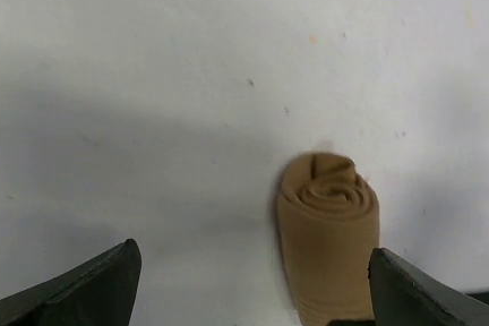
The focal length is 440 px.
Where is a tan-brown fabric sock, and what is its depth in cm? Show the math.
Location: (326, 203)
Edges: (281, 245), (377, 245)
Apparent span = 377 - 281 = 96 px
Real span ≈ 5.0 cm
Depth = focal length * real span / apparent span = 440 * 5.0 / 96 = 22.9 cm
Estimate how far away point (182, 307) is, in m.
0.214
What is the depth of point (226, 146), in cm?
20.7
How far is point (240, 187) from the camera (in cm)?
21.8
